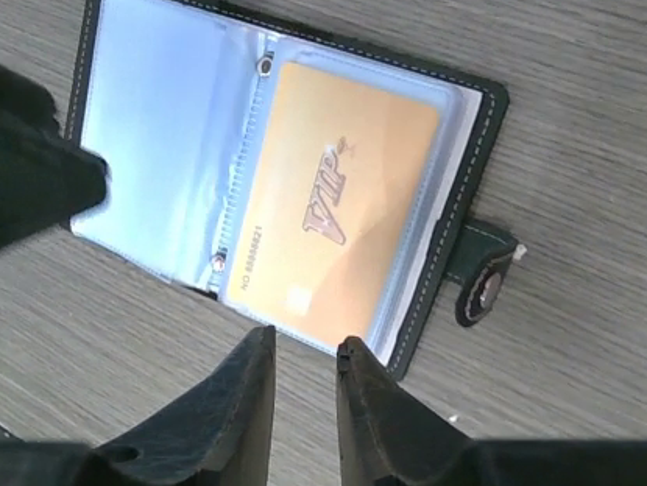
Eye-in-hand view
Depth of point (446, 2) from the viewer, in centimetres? approximately 18.4 cm
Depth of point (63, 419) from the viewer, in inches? approximately 11.1 in
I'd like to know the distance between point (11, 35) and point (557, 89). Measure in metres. approximately 0.212 m
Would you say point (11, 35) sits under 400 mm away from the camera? yes
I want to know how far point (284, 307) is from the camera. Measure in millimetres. approximately 212 mm
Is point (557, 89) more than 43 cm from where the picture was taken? no
